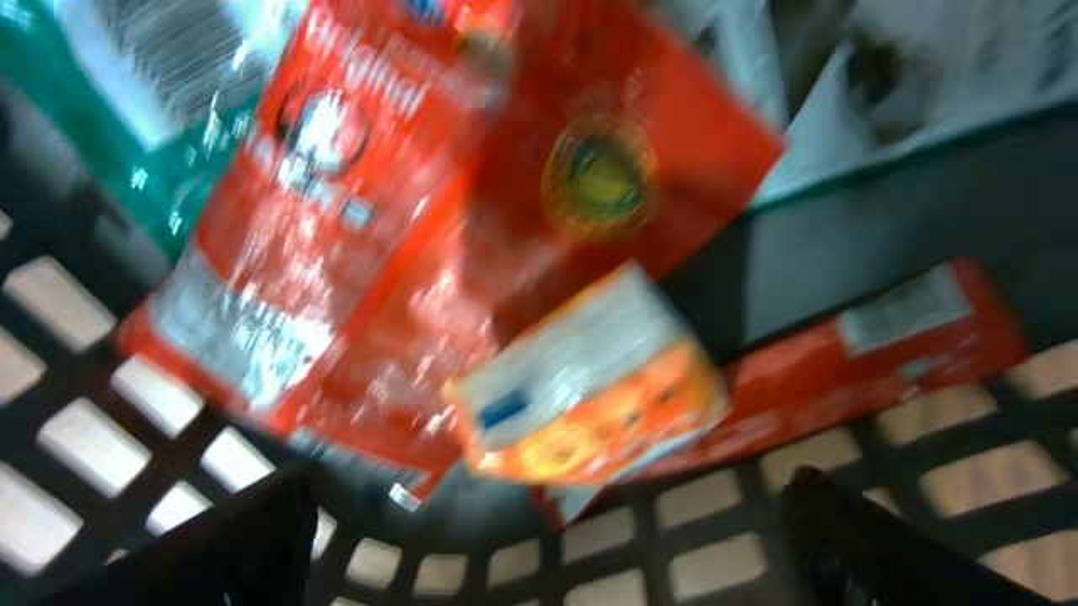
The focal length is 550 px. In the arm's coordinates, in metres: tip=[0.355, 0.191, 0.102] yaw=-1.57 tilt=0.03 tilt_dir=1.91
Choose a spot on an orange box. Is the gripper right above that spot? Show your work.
Orange box: at (588, 379)
Spot straight below the gripper: (541, 428)
Error right in the image ≈ 0.010 m
Error up in the image ≈ 0.010 m
Image right, in the arm's axes = (cos(yaw), sin(yaw)) = (cos(-1.57), sin(-1.57)) = (0.001, -1.000)
Image up, in the arm's axes = (-sin(yaw), cos(yaw)) = (1.000, 0.001)
Move = error right · image right + error up · image up = 0.010 · (0.001, -1.000) + 0.010 · (1.000, 0.001) = (0.010, -0.010) m
Target = tip + move = (0.355, 0.191) + (0.010, -0.010) = (0.365, 0.181) m
Length of the move = √(0.010² + (-0.010)²) = 0.014 m
Lined up (within 0.02 m)? 0.014 < 0.02, so yes
